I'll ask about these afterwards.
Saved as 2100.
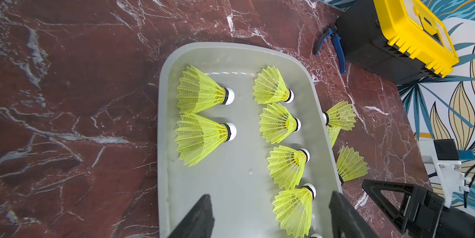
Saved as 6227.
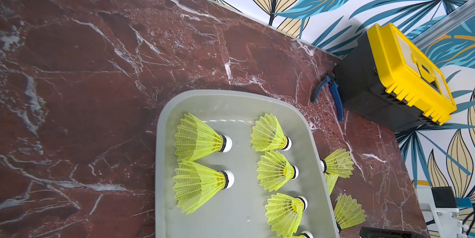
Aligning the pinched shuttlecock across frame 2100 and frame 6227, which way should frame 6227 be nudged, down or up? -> up
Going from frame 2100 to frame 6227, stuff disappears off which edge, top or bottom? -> bottom
